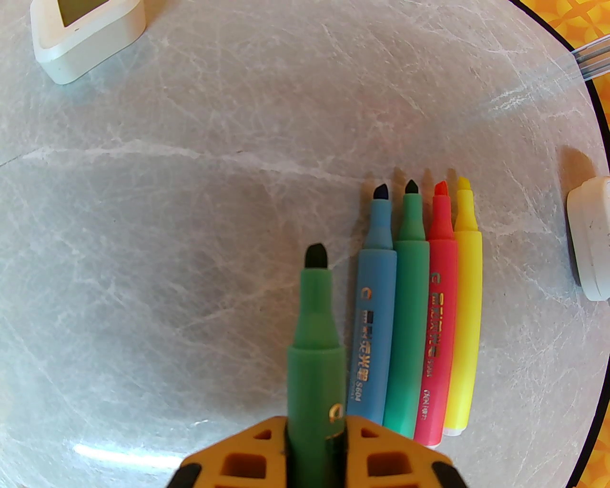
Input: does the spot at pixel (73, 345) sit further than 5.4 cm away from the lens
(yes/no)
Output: Yes.
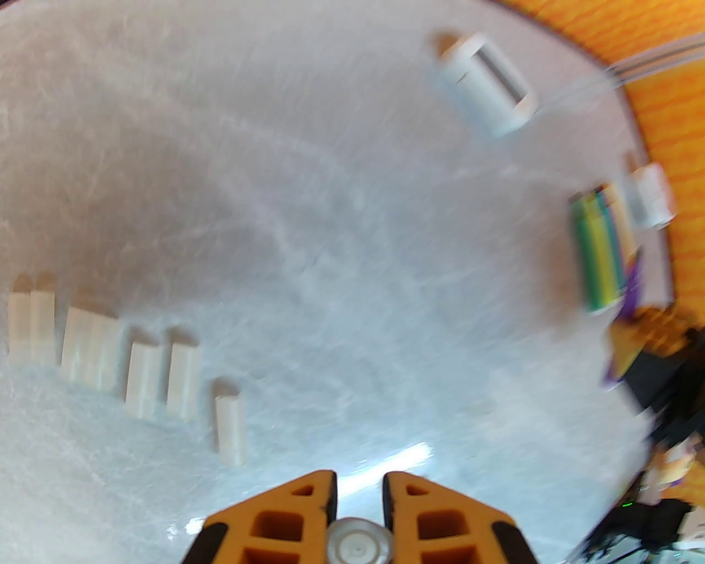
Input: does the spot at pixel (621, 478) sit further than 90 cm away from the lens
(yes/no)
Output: No.
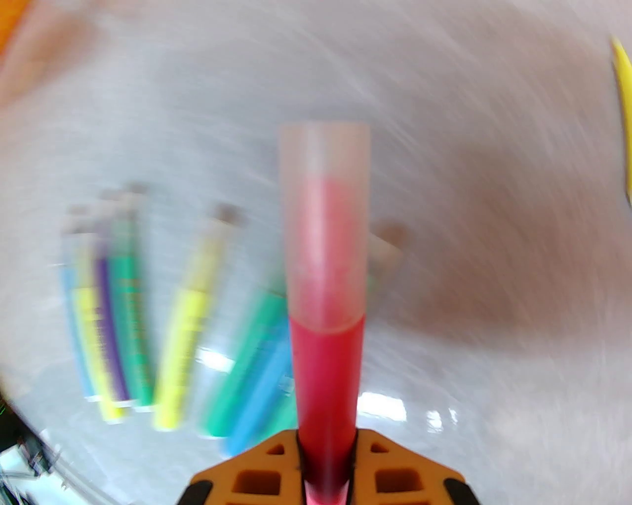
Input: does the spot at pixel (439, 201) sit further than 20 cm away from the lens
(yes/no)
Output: No.
